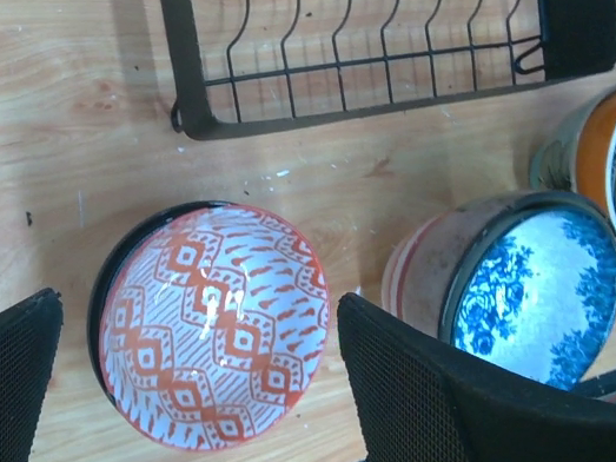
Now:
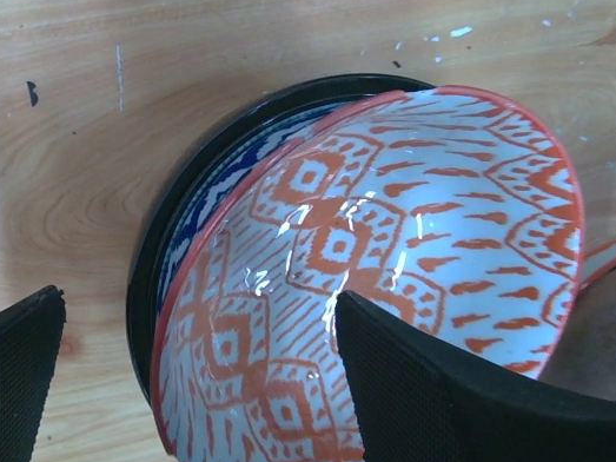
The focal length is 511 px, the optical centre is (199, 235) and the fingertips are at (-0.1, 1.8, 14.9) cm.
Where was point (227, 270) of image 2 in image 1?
[144, 311]
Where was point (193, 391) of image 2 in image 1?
[126, 377]
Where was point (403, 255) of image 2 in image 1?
[250, 300]
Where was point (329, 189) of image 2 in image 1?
[199, 262]
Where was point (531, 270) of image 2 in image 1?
[309, 298]
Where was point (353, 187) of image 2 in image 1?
[214, 261]
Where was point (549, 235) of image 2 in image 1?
[310, 277]
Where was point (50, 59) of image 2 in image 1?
[39, 199]
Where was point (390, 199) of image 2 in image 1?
[236, 267]
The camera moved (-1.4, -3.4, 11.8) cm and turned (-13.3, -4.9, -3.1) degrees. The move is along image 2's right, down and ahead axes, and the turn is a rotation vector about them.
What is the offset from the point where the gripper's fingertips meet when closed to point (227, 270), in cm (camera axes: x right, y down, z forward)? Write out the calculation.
Same point in image 1: (144, 311)
Lens distortion: small
Corrected for the turn = (144, 311) rotated by (13.3, 4.9, 3.1) degrees = (188, 190)
Parallax in y = 190 − 270 = -80 px
Pixels from centre = 190 − 235 = -45 px
Depth = (focal length × move down − pixels from centre × move ahead) / parallax = (511 × (-3.4) − (-45) × 11.8) / (-80) = (-1737.4 − (-531)) / (-80) = -1206.4 / (-80) = 15.1 cm
Right of the camera = (x − centre x) × depth / focal length = (227 − 199) × 15.1 / 511 = 0.8 cm
Down from the camera = (y − centre y) × depth / focal length = (270 − 235) × 15.1 / 511 = 1.0 cm
From the fingertips = (right, down, depth) − fingertips = (0.8, 1.0, 15.1) − (-0.1, 1.8, 14.9) = (0.9, -0.8, 0.2) cm
If I closed now, would that point be between the fingertips? maybe
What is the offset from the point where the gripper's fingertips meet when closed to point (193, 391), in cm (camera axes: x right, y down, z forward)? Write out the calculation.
Same point in image 1: (126, 377)
Lens distortion: small
Corrected for the turn = (126, 377) rotated by (13.3, 4.9, 3.1) degrees = (168, 251)
Parallax in y = 251 − 391 = -140 px
Pixels from centre = 251 − 235 = 16 px
Depth = (focal length × move down − pixels from centre × move ahead) / parallax = (511 × (-3.4) − 16 × 11.8) / (-140) = (-1737.4 − 188.8) / (-140) = -1926.2 / (-140) = 13.8 cm
Right of the camera = (x − centre x) × depth / focal length = (193 − 199) × 13.8 / 511 = -0.2 cm
Down from the camera = (y − centre y) × depth / focal length = (391 − 235) × 13.8 / 511 = 4.2 cm
From the fingertips = (right, down, depth) − fingertips = (-0.2, 4.2, 13.8) − (-0.1, 1.8, 14.9) = (-0.1, 2.4, -1.1) cm
If I closed now, would that point be between the fingertips? maybe
